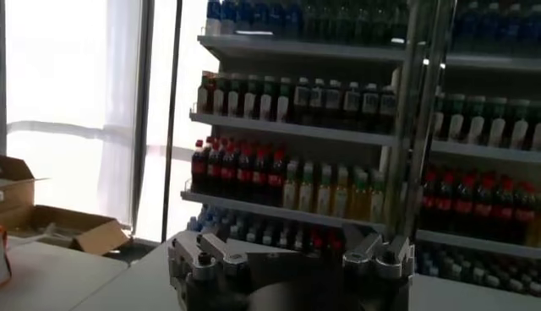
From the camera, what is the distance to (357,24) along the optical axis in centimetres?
116.6

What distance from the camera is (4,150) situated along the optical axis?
217.0 centimetres

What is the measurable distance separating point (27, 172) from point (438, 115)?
259.8 cm

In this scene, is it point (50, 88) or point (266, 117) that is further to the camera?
point (50, 88)

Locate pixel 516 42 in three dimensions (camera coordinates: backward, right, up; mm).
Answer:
(-1097, 976, 464)

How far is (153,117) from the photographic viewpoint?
1.947 m

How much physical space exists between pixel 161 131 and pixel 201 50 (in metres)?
0.618

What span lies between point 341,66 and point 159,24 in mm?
1274

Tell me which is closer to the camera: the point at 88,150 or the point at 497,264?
the point at 497,264

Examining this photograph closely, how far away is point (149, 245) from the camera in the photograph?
6.896 feet

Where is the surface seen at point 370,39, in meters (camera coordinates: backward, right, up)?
(-1.169, 0.422, 0.507)

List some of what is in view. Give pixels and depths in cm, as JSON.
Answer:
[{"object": "drink shelves", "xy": [338, 135], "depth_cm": 113.3}]

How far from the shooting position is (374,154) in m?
1.436

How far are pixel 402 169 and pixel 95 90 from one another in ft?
6.765

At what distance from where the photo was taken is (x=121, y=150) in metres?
2.012

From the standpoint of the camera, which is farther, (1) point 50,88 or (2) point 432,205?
(1) point 50,88

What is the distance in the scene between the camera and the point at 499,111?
105.4 centimetres

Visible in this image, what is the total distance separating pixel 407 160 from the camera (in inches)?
39.44
